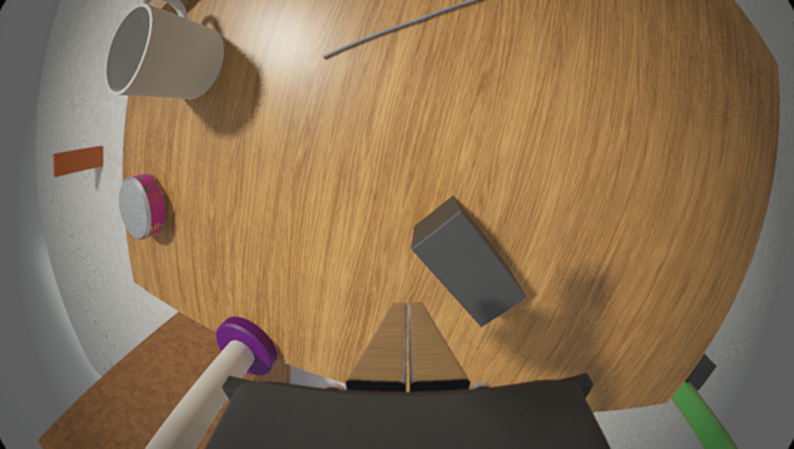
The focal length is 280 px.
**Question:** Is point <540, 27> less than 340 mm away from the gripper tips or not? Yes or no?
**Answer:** yes

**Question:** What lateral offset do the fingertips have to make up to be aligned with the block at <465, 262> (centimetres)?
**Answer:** right 4.2 cm

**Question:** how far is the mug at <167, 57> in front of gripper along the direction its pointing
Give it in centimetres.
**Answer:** 8.5 cm

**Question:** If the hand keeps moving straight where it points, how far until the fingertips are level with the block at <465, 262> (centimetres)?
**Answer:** 7.9 cm

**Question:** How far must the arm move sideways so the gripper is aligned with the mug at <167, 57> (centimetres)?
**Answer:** left 20.1 cm

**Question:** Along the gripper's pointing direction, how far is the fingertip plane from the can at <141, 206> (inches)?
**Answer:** 5.1 in

